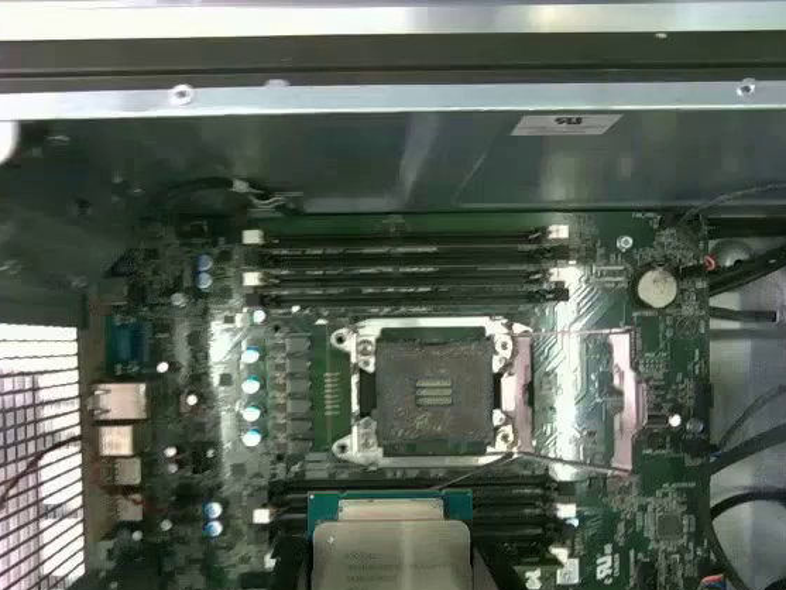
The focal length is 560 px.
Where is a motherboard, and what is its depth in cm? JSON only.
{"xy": [515, 359], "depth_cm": 28.2}
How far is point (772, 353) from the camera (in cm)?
30.1
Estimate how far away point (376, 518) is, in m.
0.148
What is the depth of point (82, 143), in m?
0.153
